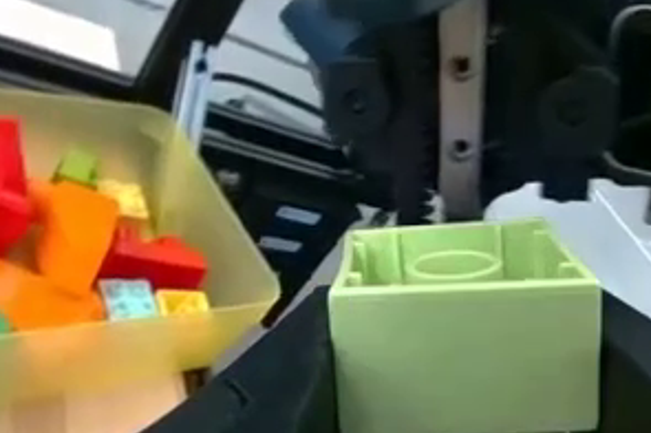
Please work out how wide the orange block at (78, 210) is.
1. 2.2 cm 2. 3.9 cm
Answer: 2
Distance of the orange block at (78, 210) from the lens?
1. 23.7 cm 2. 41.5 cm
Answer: 2
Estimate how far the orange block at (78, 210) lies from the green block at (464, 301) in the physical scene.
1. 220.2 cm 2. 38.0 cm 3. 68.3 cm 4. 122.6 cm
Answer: 2
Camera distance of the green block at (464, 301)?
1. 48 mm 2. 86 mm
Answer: 2
